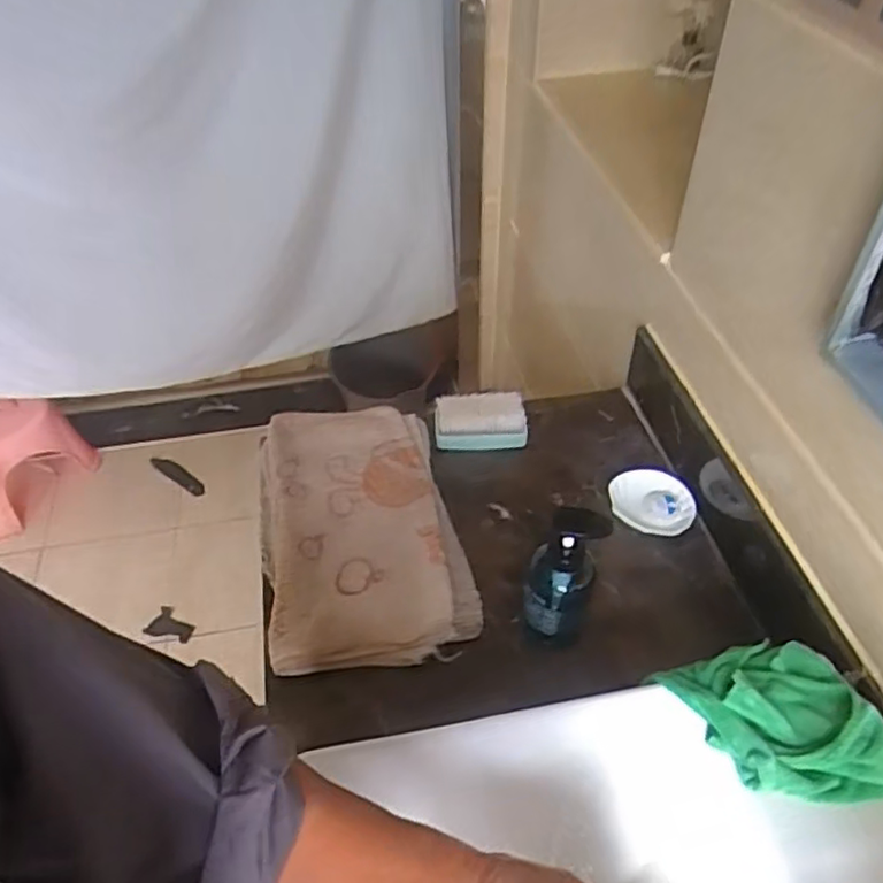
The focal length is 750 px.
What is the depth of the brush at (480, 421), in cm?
107.2
